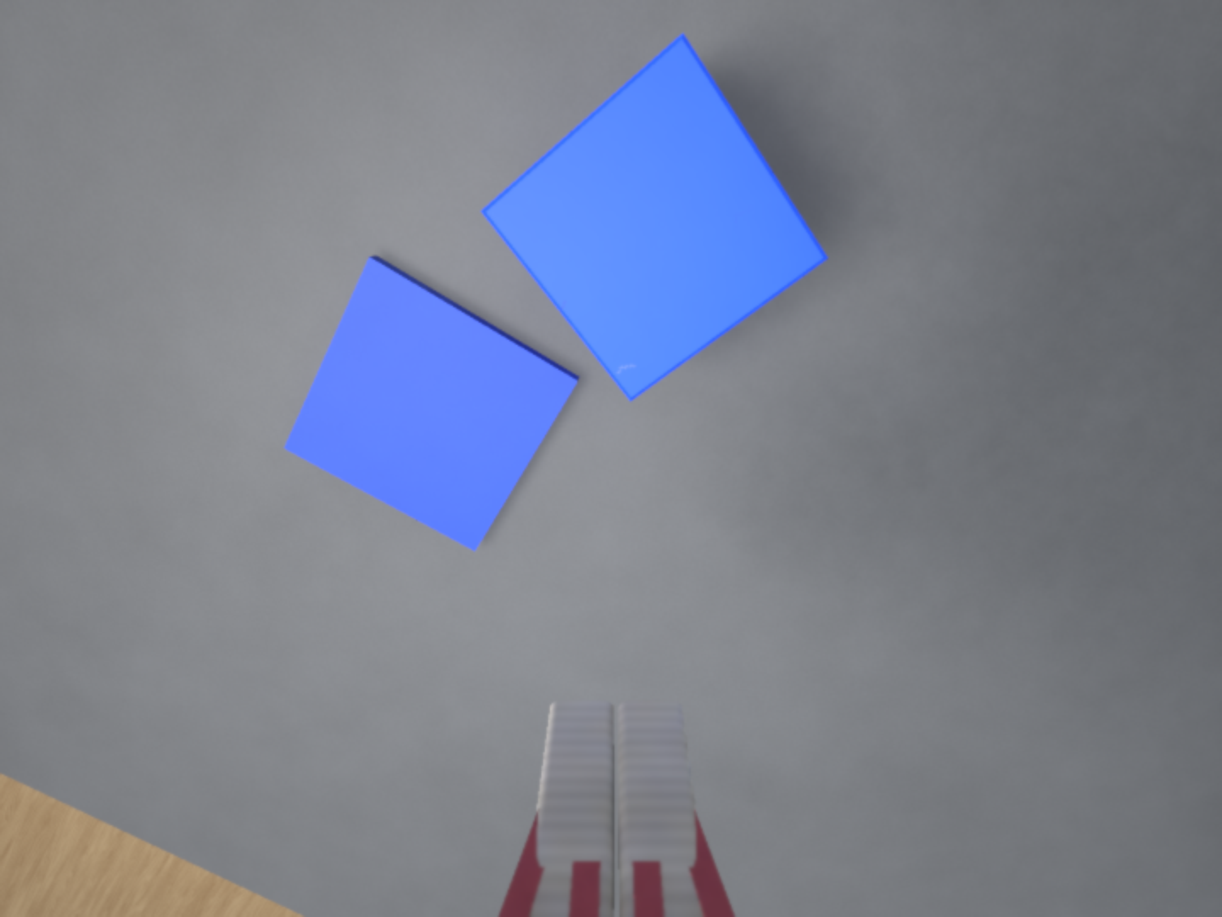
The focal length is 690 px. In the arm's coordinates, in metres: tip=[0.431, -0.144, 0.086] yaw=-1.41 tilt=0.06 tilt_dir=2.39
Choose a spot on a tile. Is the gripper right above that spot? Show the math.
Tile: at (428, 405)
Spot straight below the gripper: (633, 476)
Offset right in the picture ~ -0.050 m
Offset up in the picture ~ 0.019 m
Picture right, in the arm's axes = (cos(yaw), sin(yaw)) = (cos(-1.41), sin(-1.41)) = (0.160, -0.987)
Picture up, in the arm's axes = (-sin(yaw), cos(yaw)) = (0.987, 0.160)
Move = offset right * picture right + offset up * picture up = -0.050 * (0.160, -0.987) + 0.019 * (0.987, 0.160) = (0.011, 0.052) m
New position = tip + move = (0.431, -0.144) + (0.011, 0.052) = (0.442, -0.092) m
Length of the move = sqrt(0.011**2 + 0.052**2) = 0.053 m
Lined up (within 0.02 m)? 0.053 >= 0.02, so no
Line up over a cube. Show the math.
Cube: at (655, 223)
Spot straight below the gripper: (633, 476)
Offset right in the picture ~ 0.004 m
Offset up in the picture ~ 0.063 m
Picture right, in the arm's axes = (cos(yaw), sin(yaw)) = (cos(-1.41), sin(-1.41)) = (0.160, -0.987)
Picture up, in the arm's axes = (-sin(yaw), cos(yaw)) = (0.987, 0.160)
Move = offset right * picture right + offset up * picture up = 0.004 * (0.160, -0.987) + 0.063 * (0.987, 0.160) = (0.063, 0.006) m
New position = tip + move = (0.431, -0.144) + (0.063, 0.006) = (0.494, -0.138) m
Length of the move = sqrt(0.063**2 + 0.006**2) = 0.063 m
Lined up already (within 0.02 m)? 0.063 >= 0.02, so no
